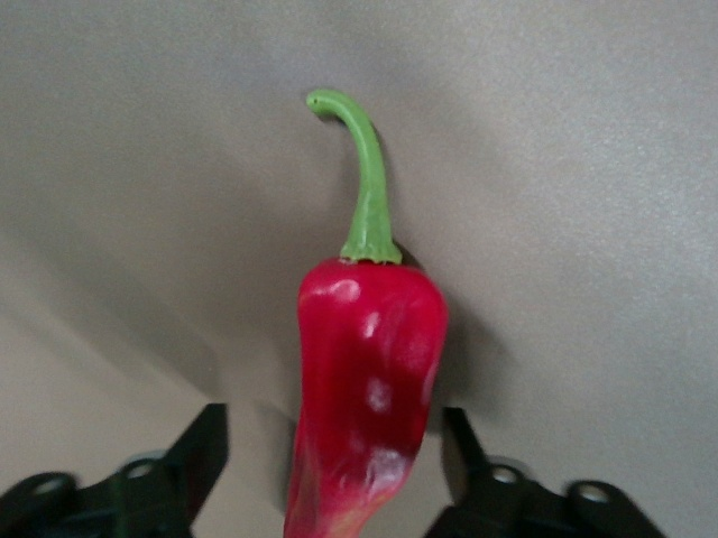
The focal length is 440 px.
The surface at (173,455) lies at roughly 11.9 cm from the camera.
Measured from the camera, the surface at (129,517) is 8.5 cm away.
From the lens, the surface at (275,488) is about 17.6 cm away.
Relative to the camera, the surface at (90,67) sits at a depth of 13.1 cm.
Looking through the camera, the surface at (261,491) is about 17.8 cm away.
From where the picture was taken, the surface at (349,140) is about 12.4 cm away.
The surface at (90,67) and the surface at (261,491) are 16.5 cm apart.
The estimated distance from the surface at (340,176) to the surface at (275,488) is 12.9 cm.
